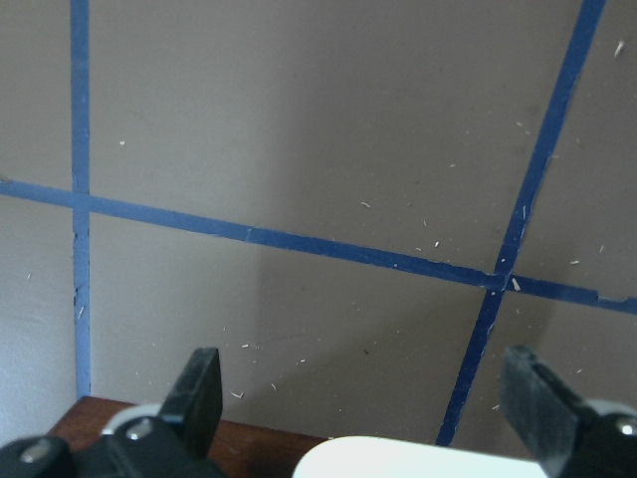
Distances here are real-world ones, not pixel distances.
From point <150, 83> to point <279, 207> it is 92 mm.
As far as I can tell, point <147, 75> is 239 mm from the camera.
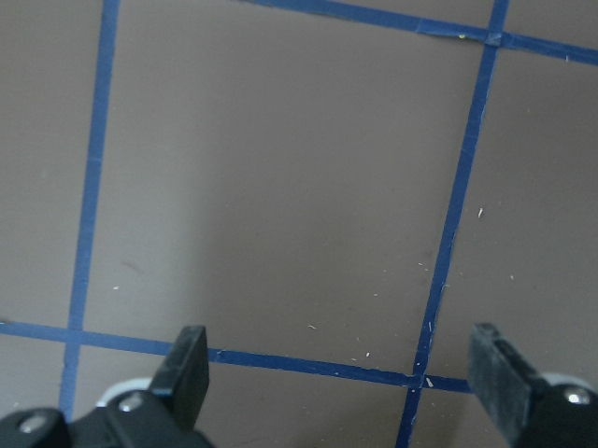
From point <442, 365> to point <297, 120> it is 199 mm.
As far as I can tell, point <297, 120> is 285 mm from the camera.
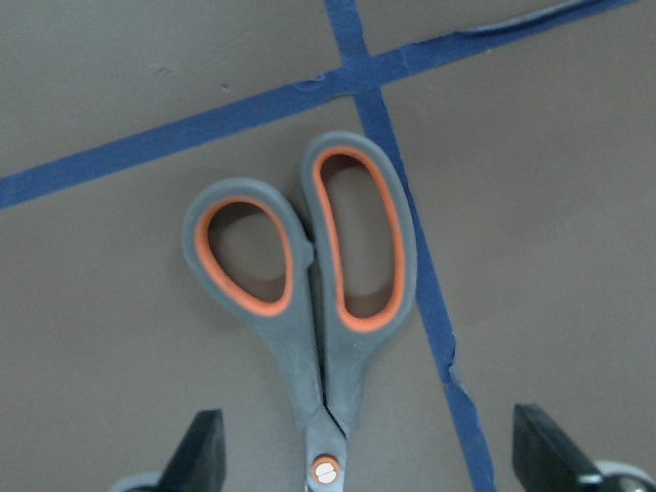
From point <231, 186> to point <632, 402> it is 172 mm.
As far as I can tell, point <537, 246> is 173 mm from the camera.
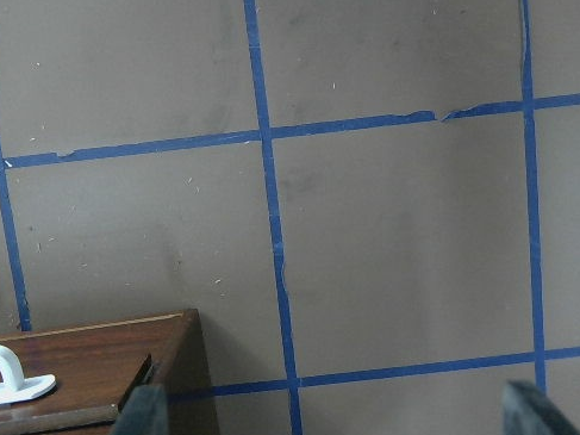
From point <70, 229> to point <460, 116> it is 369 mm.
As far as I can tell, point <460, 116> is 493 mm from the camera.
